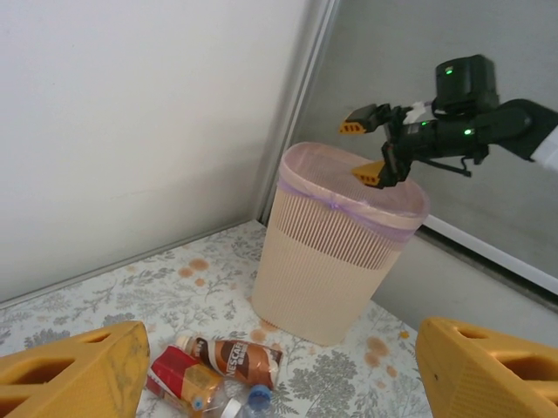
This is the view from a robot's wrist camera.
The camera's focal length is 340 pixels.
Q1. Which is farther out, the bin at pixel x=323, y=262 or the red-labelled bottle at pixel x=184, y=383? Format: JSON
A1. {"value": "bin"}

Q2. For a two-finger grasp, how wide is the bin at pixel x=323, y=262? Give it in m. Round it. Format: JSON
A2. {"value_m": 0.21}

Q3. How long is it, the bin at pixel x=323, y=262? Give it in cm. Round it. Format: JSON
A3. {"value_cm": 37}

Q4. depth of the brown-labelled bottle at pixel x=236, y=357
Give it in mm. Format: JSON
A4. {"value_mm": 499}

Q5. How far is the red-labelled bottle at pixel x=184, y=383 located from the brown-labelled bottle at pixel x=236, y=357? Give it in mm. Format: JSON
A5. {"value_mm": 84}

